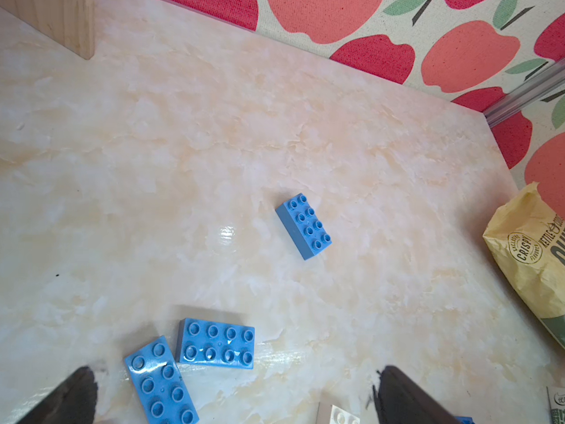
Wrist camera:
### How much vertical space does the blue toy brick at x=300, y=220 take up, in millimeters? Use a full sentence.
In this pose, the height of the blue toy brick at x=300, y=220 is 21mm.

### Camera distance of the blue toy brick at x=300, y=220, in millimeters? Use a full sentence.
The distance between the lens and the blue toy brick at x=300, y=220 is 327mm.

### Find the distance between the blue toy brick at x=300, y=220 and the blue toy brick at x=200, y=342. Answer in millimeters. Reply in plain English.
Straight-line distance, the blue toy brick at x=300, y=220 to the blue toy brick at x=200, y=342: 158mm.

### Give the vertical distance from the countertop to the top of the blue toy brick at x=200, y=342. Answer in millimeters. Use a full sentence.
The top of the blue toy brick at x=200, y=342 is 22mm above the countertop.

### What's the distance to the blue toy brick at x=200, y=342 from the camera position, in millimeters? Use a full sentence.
Along the camera's viewing axis, the blue toy brick at x=200, y=342 is 242mm out.

